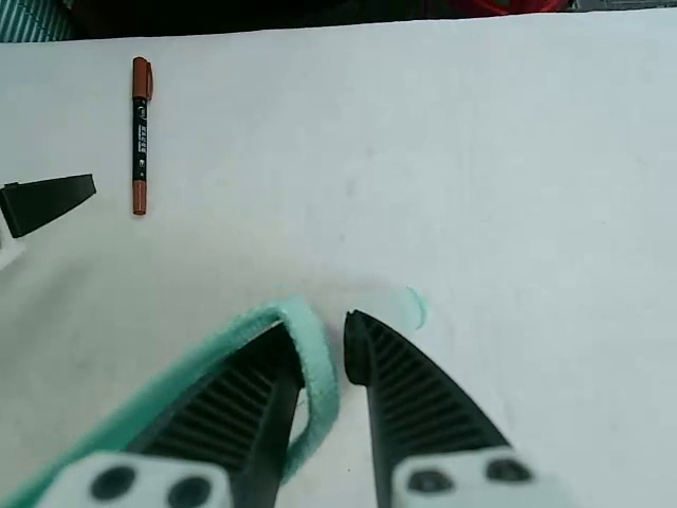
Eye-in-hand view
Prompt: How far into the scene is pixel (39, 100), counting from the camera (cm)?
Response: 31.4 centimetres

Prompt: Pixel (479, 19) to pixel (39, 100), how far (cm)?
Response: 29.6 centimetres

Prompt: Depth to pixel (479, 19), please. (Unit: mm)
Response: 321 millimetres

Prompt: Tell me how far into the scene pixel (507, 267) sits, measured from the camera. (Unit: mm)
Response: 293 millimetres

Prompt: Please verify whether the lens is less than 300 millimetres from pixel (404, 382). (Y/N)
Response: Y

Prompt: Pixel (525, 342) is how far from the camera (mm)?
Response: 285 millimetres

